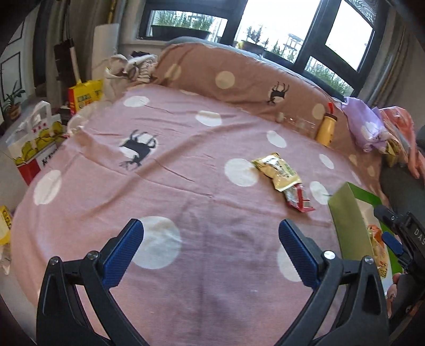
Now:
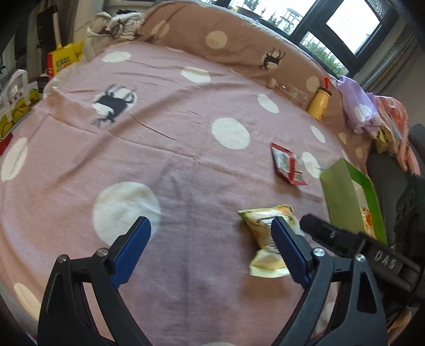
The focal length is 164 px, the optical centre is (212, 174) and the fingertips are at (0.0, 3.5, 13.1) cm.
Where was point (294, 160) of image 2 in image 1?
[301, 190]
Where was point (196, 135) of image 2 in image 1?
[211, 176]
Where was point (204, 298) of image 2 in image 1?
[216, 311]
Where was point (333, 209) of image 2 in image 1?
[341, 232]
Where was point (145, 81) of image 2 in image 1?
[164, 126]
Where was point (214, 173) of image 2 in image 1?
[226, 208]
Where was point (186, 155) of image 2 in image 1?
[203, 194]
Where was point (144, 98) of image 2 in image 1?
[165, 143]
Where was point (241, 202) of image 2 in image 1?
[250, 232]
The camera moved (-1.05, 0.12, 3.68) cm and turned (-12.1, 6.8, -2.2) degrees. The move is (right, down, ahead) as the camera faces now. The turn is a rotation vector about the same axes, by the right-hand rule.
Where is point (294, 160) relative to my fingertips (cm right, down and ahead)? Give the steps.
In image 1: (301, 190)
Lens distortion: too large to triangulate
Estimated depth ≈ 25.4 cm
Right of the camera ≈ 14.0 cm
Down from the camera ≈ -2.4 cm
From the fingertips = (right, down, depth) − fingertips = (14.0, -2.4, 25.4) − (0.0, 3.5, 13.1) = (14.0, -5.9, 12.3) cm
Between the fingers? no
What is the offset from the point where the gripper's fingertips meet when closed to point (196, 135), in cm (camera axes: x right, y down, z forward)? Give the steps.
In image 1: (211, 176)
Lens distortion: small
With the camera's turn undone = (211, 176) rotated by (12.1, -6.8, 2.2) degrees = (192, 140)
Parallax in y = 140 − 135 = 5 px, too small to triangulate
Estimated depth ≈ 22.7 cm
Right of the camera = (x − centre x) × depth / focal length = (196 − 212) × 22.7 / 164 = -2.2 cm
Down from the camera = (y − centre y) × depth / focal length = (135 − 174) × 22.7 / 164 = -5.4 cm
From the fingertips = (right, down, depth) − fingertips = (-2.2, -5.4, 22.7) − (0.0, 3.5, 13.1) = (-2.2, -8.9, 9.6) cm
Between the fingers? no
